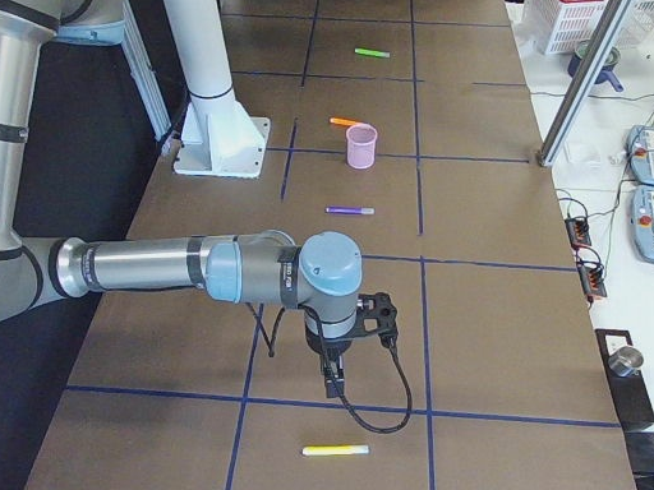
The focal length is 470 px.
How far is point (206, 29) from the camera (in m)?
1.128
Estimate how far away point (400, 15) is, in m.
1.966
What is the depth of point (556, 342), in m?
1.103
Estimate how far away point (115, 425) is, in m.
0.992
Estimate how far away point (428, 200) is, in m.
1.357
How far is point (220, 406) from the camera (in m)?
1.014
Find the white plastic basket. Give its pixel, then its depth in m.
(562, 5), 1.798 m
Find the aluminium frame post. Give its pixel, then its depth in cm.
(547, 156), 141.1 cm
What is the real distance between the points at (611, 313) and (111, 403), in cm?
125.9
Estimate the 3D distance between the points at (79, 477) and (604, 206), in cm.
158.8
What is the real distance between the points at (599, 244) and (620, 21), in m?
0.606
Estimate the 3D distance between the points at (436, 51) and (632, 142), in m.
0.771
